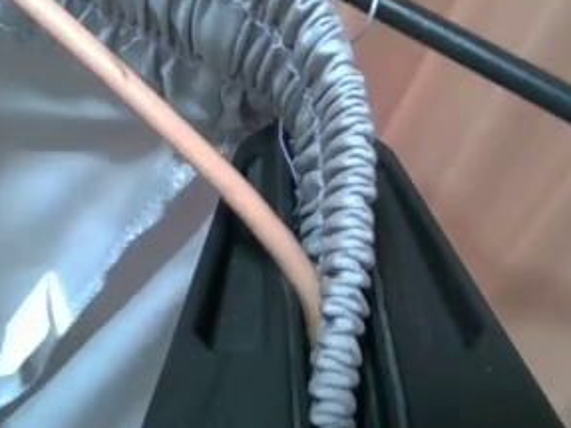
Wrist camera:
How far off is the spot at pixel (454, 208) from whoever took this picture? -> 0.70 m
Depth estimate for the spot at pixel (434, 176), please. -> 0.69 m
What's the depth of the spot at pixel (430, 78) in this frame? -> 0.64 m
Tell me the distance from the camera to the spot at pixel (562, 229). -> 0.67 m
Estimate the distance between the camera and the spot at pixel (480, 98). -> 0.64 m
